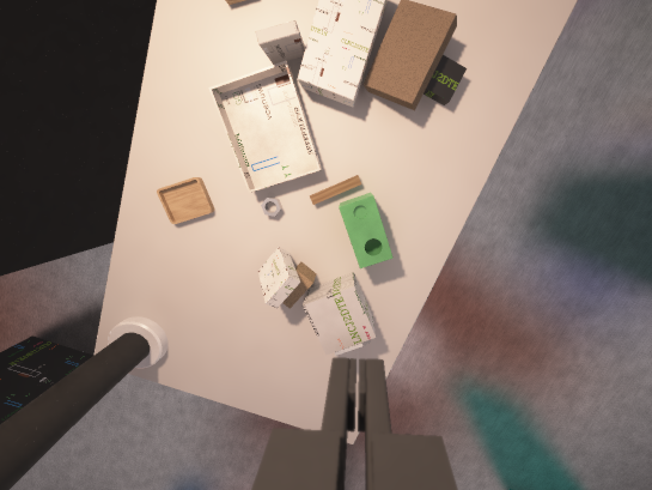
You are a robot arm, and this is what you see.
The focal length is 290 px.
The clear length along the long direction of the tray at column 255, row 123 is 13 cm.
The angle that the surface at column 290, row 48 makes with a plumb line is 0°.
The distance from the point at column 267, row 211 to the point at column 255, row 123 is 12 cm.
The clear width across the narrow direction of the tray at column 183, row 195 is 5 cm.
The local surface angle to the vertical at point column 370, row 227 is 90°.
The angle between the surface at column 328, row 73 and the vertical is 90°.
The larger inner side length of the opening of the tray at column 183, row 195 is 6 cm.
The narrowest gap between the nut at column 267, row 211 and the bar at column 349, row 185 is 5 cm.
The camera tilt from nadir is 15°.
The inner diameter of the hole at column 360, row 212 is 2 cm.
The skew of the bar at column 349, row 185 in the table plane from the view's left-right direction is 24°.
